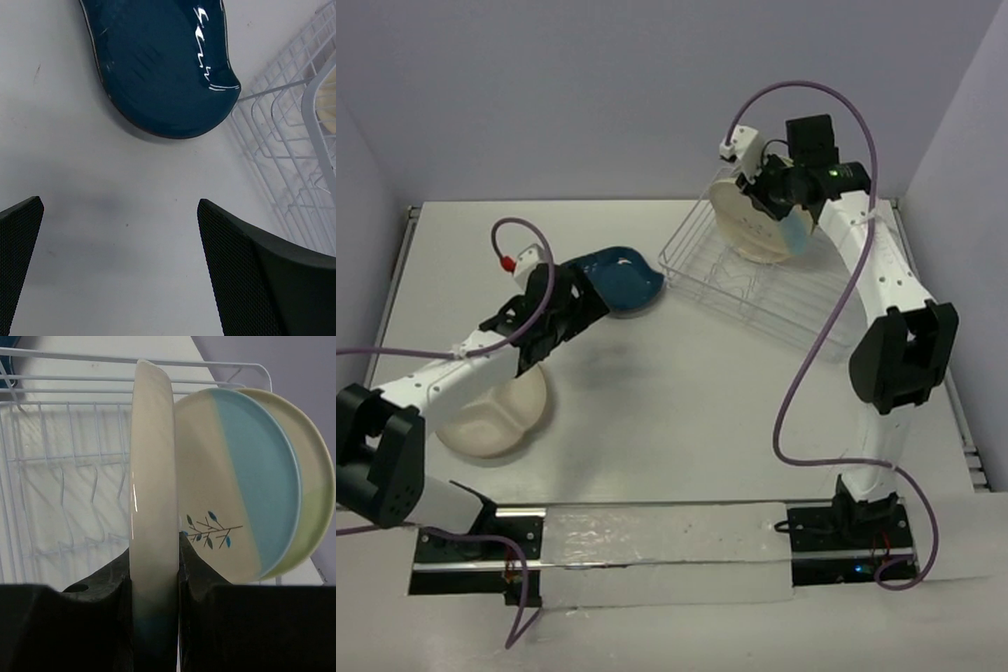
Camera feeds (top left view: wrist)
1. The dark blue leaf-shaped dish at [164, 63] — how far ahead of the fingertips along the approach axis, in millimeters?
Around 162 millimeters
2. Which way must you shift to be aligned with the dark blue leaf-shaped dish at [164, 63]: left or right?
Right
